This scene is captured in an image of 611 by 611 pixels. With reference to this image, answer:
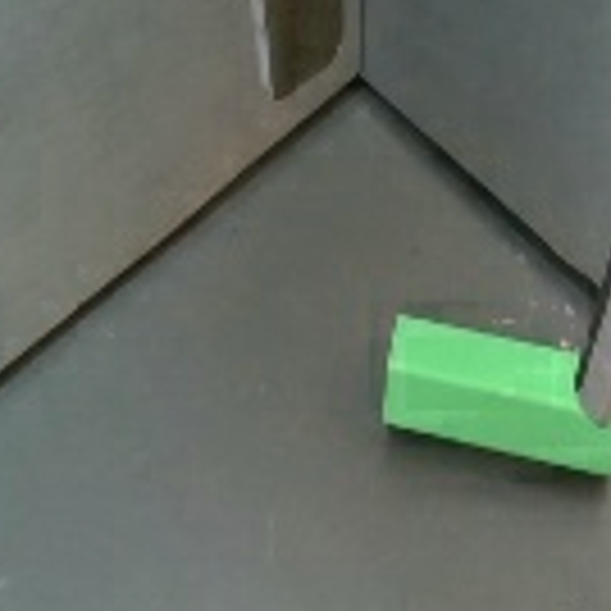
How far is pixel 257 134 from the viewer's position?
15.99 inches

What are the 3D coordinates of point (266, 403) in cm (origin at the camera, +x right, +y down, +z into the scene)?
(-1.7, 3.5, 33.9)

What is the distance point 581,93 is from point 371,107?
0.13 m

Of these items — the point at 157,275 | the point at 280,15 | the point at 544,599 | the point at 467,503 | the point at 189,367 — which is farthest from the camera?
the point at 157,275

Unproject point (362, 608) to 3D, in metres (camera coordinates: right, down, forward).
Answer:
(0.023, 0.093, 0.287)

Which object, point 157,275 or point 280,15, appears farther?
point 157,275

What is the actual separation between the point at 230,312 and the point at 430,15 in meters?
0.17

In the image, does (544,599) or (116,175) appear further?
(116,175)

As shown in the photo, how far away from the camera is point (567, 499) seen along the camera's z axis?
0.30m

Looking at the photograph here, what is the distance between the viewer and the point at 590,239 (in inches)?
13.50

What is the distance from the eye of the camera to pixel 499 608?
0.28 m

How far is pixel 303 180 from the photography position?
407mm

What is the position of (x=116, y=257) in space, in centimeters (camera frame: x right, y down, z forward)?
(-9.5, -1.8, 37.6)

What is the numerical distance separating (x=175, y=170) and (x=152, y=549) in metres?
0.15

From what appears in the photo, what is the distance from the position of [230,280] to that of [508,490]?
16.2 cm

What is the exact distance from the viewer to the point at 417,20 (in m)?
0.41

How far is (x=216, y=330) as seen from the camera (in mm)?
363

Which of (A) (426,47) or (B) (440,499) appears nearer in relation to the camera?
(B) (440,499)

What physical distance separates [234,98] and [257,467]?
0.522ft

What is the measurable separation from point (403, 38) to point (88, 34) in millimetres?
170

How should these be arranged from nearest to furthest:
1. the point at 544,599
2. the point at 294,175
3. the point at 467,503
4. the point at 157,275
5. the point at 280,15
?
1. the point at 280,15
2. the point at 544,599
3. the point at 467,503
4. the point at 157,275
5. the point at 294,175

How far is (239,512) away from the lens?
0.31 metres

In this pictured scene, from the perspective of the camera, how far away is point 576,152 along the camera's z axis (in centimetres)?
34.8
